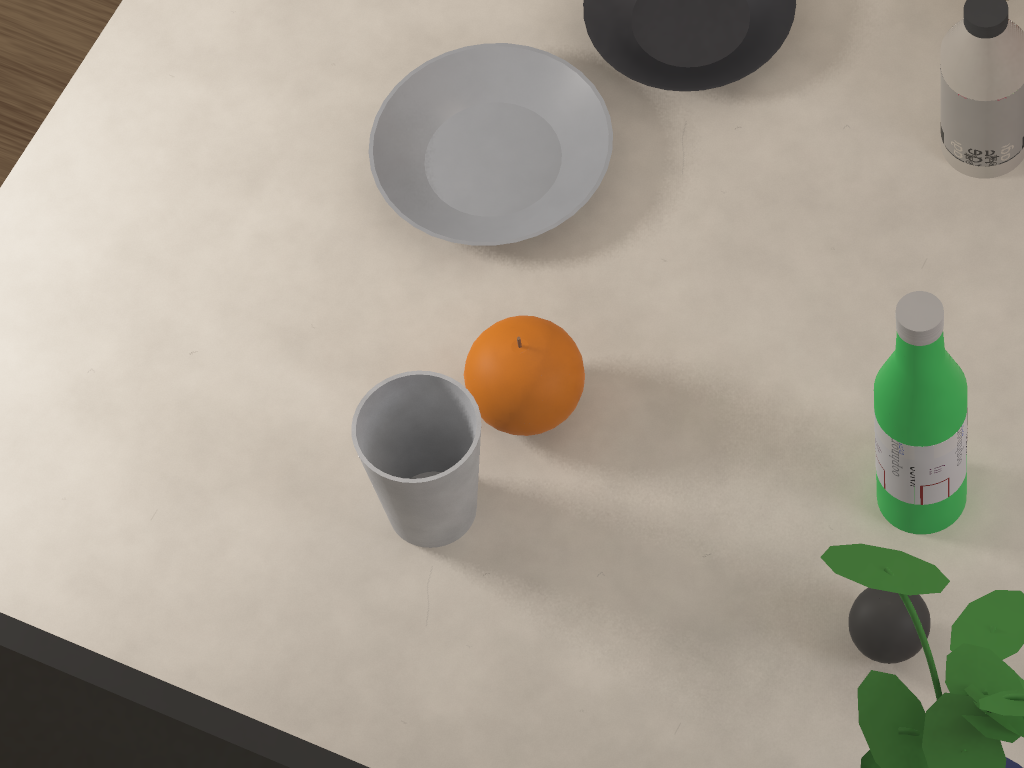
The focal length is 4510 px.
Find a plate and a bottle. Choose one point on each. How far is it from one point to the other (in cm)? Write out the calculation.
Plate: pixel (490, 144), depth ≈ 318.5 cm
Bottle: pixel (982, 91), depth ≈ 305.1 cm
Difference in the image plane ≈ 33.5 cm
Depth difference = 318.5 − 305.1 = 13.4 cm
Straight-line distance = √(difference in the image plane² + depth difference²) = √(33.5² + 13.4²) = 36.1 cm
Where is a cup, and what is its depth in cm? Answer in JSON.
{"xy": [421, 454], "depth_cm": 303.4}
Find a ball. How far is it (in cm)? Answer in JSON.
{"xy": [886, 625], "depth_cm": 290.8}
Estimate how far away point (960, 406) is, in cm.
288.4
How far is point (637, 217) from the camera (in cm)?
314.8
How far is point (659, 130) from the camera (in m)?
3.184
